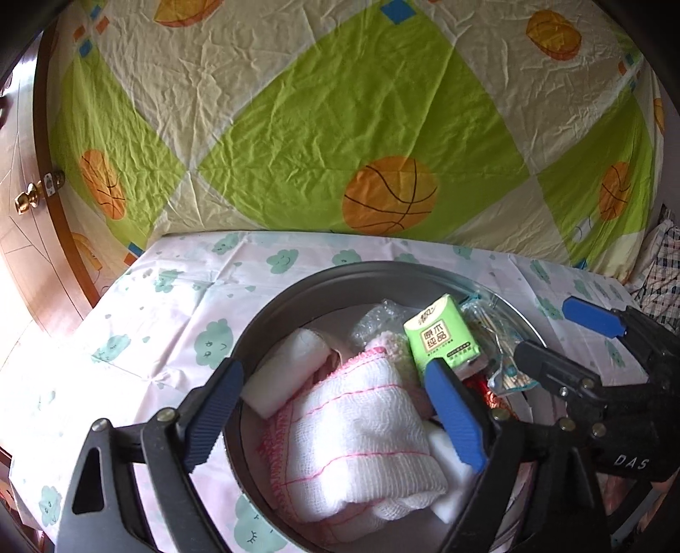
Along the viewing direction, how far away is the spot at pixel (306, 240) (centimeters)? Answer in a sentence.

The spot at pixel (306, 240) has a depth from the camera of 42.6 cm.

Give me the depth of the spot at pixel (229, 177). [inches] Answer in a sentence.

In camera coordinates, the spot at pixel (229, 177) has a depth of 13.9 in.

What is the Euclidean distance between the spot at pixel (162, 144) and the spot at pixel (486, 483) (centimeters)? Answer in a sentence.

A straight line from the spot at pixel (162, 144) to the spot at pixel (486, 483) would be 49.7 cm long.

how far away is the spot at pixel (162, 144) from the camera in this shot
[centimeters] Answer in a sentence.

The range from the camera to the spot at pixel (162, 144) is 30.4 cm.

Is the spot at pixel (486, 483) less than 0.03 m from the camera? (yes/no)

no

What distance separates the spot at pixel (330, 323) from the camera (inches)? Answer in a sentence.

The distance between the lens and the spot at pixel (330, 323) is 10.9 in.

